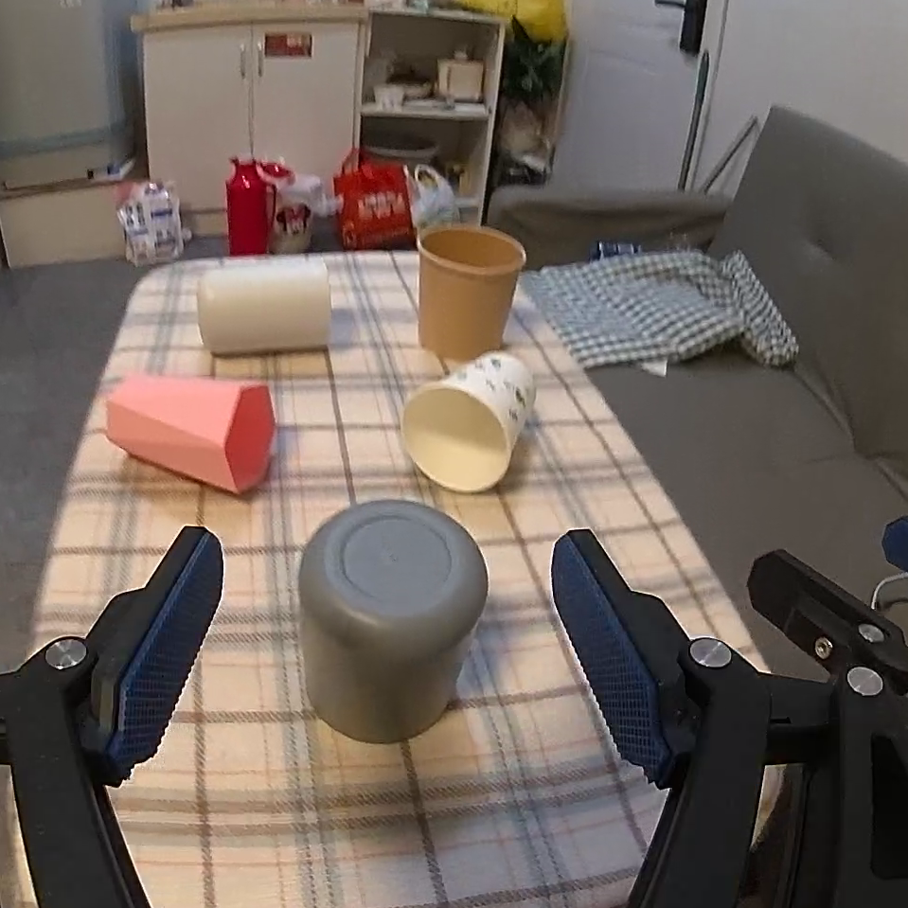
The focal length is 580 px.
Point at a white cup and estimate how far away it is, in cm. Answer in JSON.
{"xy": [462, 424], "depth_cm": 34.8}
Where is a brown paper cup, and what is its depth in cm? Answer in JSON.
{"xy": [472, 300], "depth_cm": 44.2}
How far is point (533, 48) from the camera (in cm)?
179.7
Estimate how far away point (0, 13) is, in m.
1.22
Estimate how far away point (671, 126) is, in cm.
137.5
